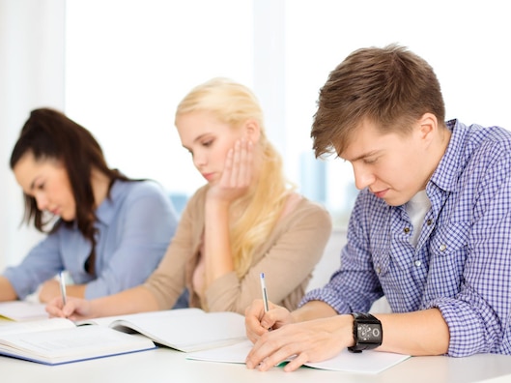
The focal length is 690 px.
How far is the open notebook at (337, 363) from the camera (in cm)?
109.0
